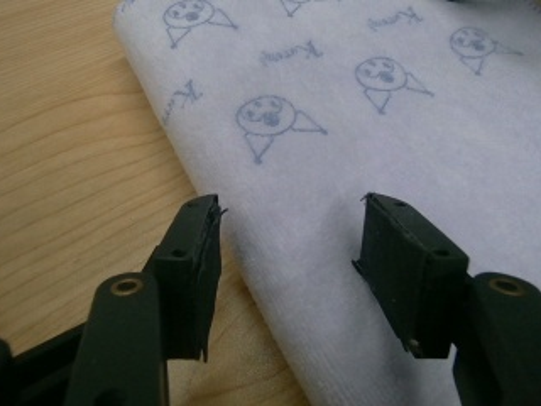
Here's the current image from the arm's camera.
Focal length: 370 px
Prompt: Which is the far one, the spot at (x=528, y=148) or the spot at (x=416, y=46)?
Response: the spot at (x=416, y=46)

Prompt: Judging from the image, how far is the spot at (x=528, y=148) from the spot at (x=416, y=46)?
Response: 5.9 cm

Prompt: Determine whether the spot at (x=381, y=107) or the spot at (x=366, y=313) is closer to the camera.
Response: the spot at (x=366, y=313)

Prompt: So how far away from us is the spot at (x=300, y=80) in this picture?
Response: 12.8 cm

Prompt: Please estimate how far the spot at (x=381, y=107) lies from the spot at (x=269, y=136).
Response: 4.4 cm

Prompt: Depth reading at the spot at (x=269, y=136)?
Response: 11.2 cm

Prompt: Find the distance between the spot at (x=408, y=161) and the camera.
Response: 11.7 cm

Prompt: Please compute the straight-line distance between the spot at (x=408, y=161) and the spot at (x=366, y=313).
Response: 5.2 cm

